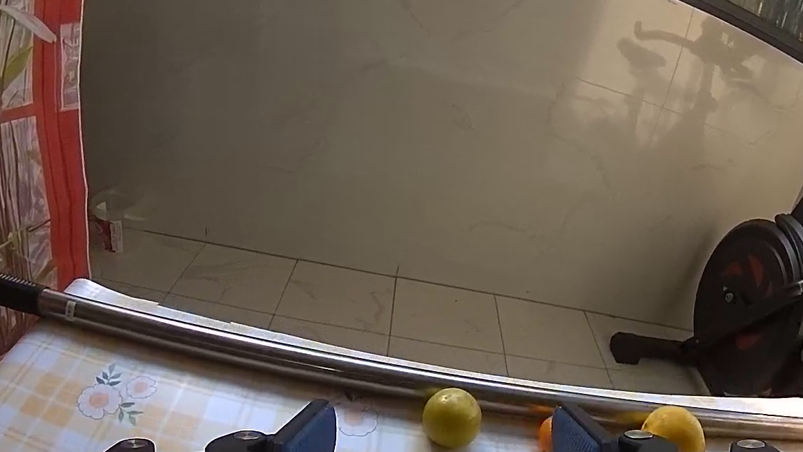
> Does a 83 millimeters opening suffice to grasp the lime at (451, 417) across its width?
Yes
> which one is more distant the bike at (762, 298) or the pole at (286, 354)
I think the bike.
